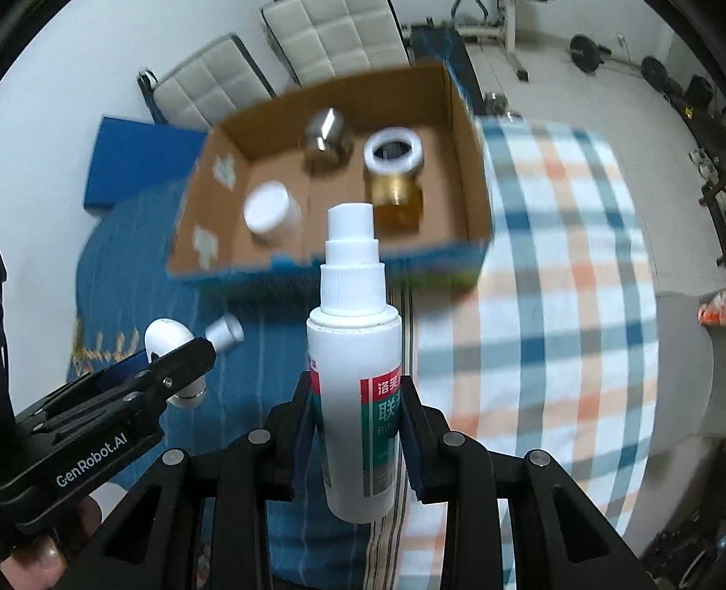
As seen in the photo, which lies farther from the camera: pixel [509, 85] or pixel [398, 259]? Reply in plain English. Answer: From the camera's viewpoint, the farther of pixel [509, 85] and pixel [398, 259] is pixel [509, 85].
From where this photo was taken, how far away is pixel [436, 335]? (Unit: mm) Reply in plain English. Answer: The image puts pixel [436, 335] at a depth of 306 millimeters.
Which is nearer to us in this shot, pixel [571, 202] or pixel [411, 123]? Reply in plain English. Answer: In this photo, of pixel [571, 202] and pixel [411, 123], the one closer to the camera is pixel [571, 202].
Estimate, in the real 3D scene, the distance from pixel [292, 347] to pixel [283, 553]. (Unit: mm) Reply in plain English. Answer: The straight-line distance between pixel [292, 347] and pixel [283, 553] is 302 millimeters.
Depth of pixel [283, 553] from the viewer? (Unit: mm) Reply in plain English. Answer: Pixel [283, 553] lies at roughly 274 millimeters from the camera.
Say the depth of pixel [292, 347]. (Unit: mm) Reply in plain English. Answer: From the lens, pixel [292, 347] is about 350 millimeters away.
